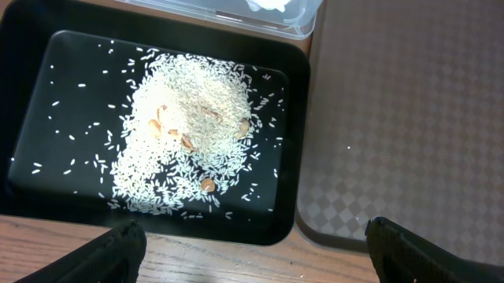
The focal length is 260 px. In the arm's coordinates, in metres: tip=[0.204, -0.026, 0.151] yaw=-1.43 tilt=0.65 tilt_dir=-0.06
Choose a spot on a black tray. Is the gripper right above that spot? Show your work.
Black tray: pixel (60, 23)
Spot straight below the gripper: (228, 205)
Error right in the picture ~ -0.168 m
Error up in the picture ~ 0.173 m
Picture right, in the arm's axes = (cos(yaw), sin(yaw)) = (cos(-1.43), sin(-1.43)) = (0.140, -0.990)
Picture up, in the arm's axes = (-sin(yaw), cos(yaw)) = (0.990, 0.140)
Move = error right * picture right + error up * picture up = -0.168 * (0.140, -0.990) + 0.173 * (0.990, 0.140) = (0.148, 0.191) m
Target = tip + move = (0.204, -0.026) + (0.148, 0.191) = (0.352, 0.165) m
Length of the move = sqrt(0.148**2 + 0.191**2) = 0.242 m
Lined up (within 0.02 m)? 0.242 >= 0.02, so no
